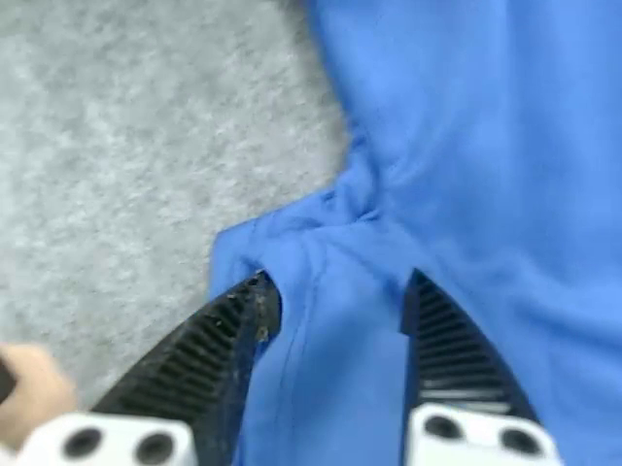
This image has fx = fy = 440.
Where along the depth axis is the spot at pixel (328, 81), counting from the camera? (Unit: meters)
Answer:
0.123 meters.
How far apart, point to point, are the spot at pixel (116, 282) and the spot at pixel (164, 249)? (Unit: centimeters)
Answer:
1.8 centimeters.
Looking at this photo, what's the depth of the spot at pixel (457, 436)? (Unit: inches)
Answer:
3.0 inches.
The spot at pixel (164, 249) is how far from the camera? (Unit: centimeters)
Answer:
13.5 centimeters.
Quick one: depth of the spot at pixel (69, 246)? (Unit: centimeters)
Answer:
13.0 centimeters.
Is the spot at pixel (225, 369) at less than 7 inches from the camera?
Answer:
Yep.
